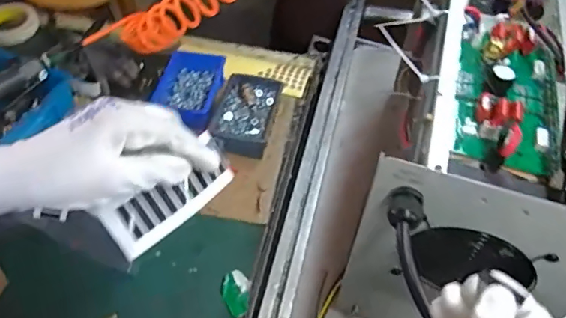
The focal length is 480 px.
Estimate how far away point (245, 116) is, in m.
0.761
